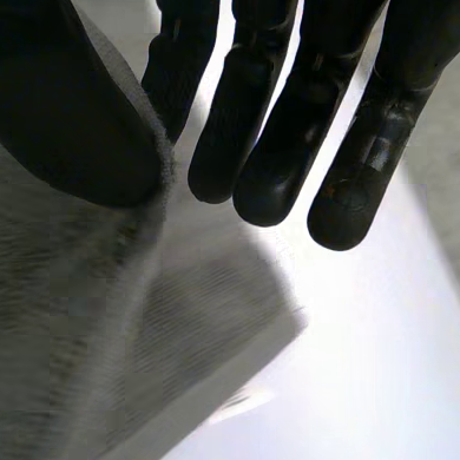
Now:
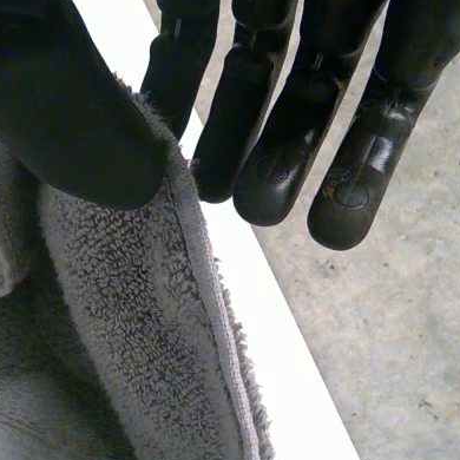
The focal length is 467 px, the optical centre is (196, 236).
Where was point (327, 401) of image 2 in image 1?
[459, 302]
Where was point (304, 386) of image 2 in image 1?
[434, 283]
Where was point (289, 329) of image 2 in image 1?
[420, 226]
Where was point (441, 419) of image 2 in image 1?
out of view
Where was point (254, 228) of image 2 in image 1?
hidden
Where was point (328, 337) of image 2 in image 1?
out of view
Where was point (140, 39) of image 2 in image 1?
out of view
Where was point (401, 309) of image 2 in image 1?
out of view
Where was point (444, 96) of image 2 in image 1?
out of view
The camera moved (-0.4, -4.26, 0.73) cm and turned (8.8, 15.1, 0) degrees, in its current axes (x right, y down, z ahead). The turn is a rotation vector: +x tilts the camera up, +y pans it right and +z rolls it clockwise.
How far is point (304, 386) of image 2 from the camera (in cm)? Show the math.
Match in image 1: (434, 283)
Lens distortion: small
Without the rotation = (434, 283) rotated by (-8.8, -15.1, 0) degrees = (298, 350)
Shift in y = 350 - 386 = -36 px
Pixels from centre = 350 - 236 = 114 px
Depth = (focal length × move down - pixels from centre × move ahead) / shift = (467 × (-4.26) - 114 × 0.73) / (-36) = (-1989.42 - 83.22) / (-36) = -2072.64 / (-36) = 57.6 cm
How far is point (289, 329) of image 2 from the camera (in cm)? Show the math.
Match in image 1: (420, 226)
Lens distortion: small
Without the rotation = (420, 226) rotated by (-8.8, -15.1, 0) degrees = (284, 296)
Shift in y = 296 - 329 = -33 px
Pixels from centre = 296 - 236 = 60 px
Depth = (focal length × move down - pixels from centre × move ahead) / shift = (467 × (-4.26) - 60 × 0.73) / (-33) = (-1989.42 - 43.8) / (-33) = -2033.22 / (-33) = 61.6 cm
